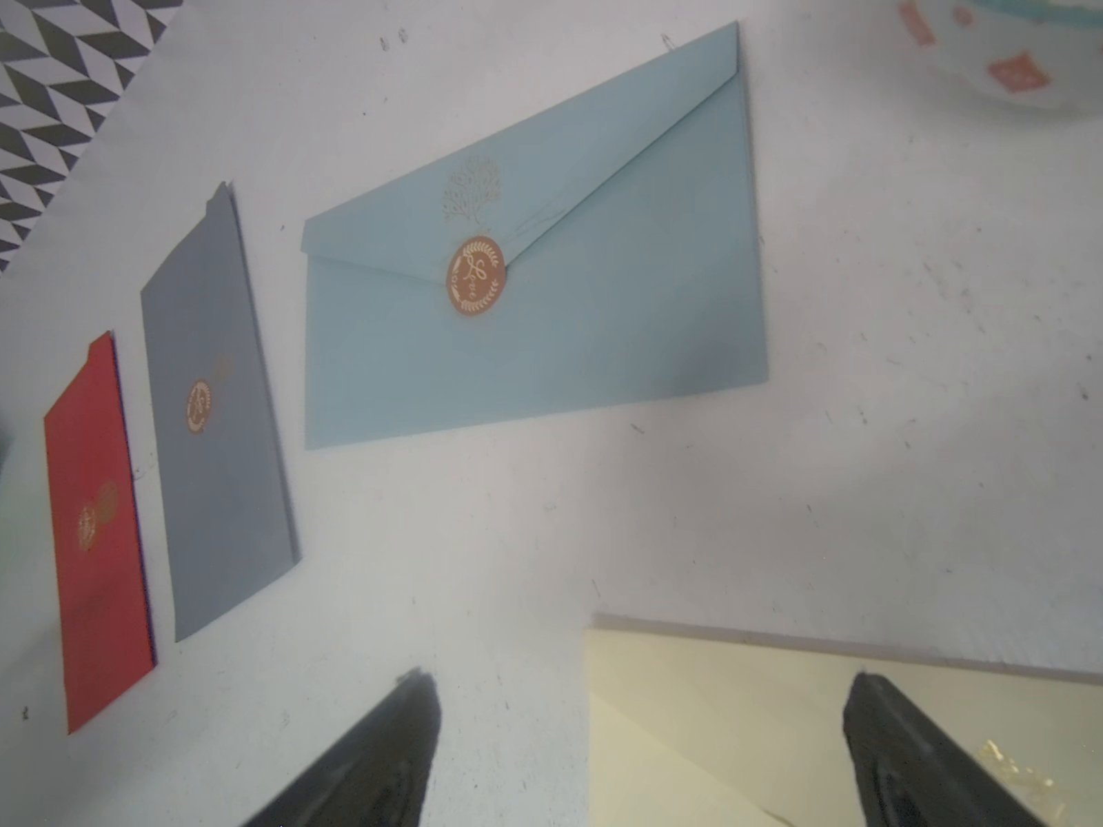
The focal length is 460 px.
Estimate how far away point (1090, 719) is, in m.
0.100
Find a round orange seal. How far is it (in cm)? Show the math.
Location: (200, 394)
Edges: (192, 432), (205, 380)
Size in pixels = √((205 − 192)² + (432 − 380)²) = 54 px
True size ≈ 2.9 cm
Distance from the camera = focal length × true size ÷ size in pixels = 460 × 2.9 ÷ 54 = 24.7 cm
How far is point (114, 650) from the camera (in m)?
0.278
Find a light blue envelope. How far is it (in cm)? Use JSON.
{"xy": [609, 194], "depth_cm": 16.0}
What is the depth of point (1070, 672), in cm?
10.2
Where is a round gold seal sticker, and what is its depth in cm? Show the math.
Location: (476, 273)
Edges: (476, 236), (476, 315)
Size in pixels = 315 − 236 = 79 px
True size ≈ 3.0 cm
Distance from the camera = focal length × true size ÷ size in pixels = 460 × 3.0 ÷ 79 = 17.5 cm
